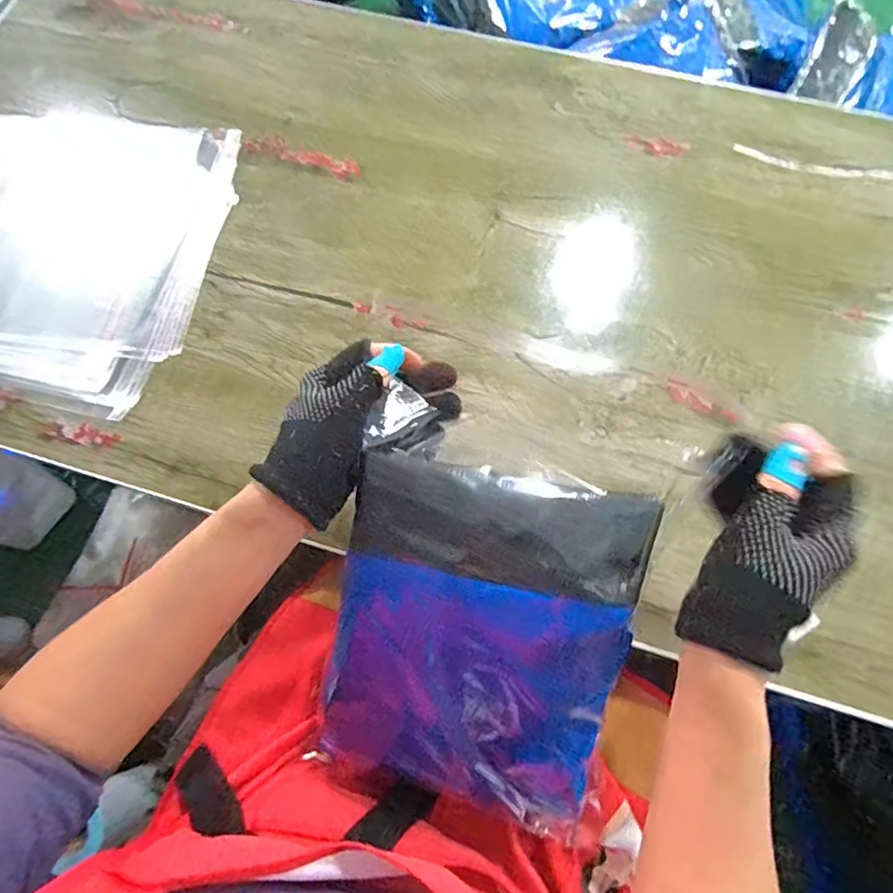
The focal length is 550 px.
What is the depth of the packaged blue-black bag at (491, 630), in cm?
35.9
